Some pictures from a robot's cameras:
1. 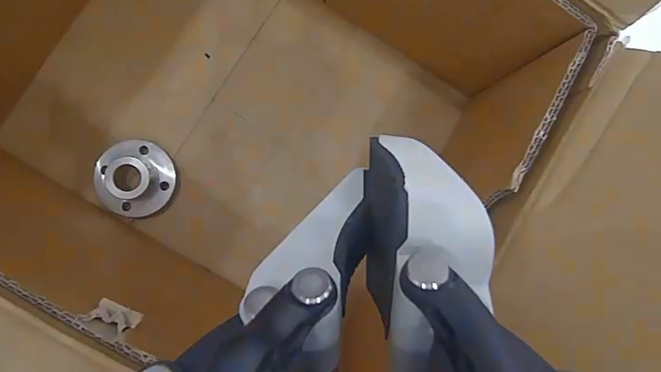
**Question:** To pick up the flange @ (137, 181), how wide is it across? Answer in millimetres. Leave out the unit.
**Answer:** 57

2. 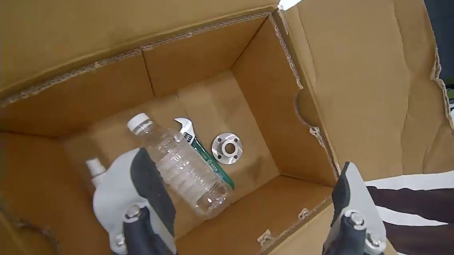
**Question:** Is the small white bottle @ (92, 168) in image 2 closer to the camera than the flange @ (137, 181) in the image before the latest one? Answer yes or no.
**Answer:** yes

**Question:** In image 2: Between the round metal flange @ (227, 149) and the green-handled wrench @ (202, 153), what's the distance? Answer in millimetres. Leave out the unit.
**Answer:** 43

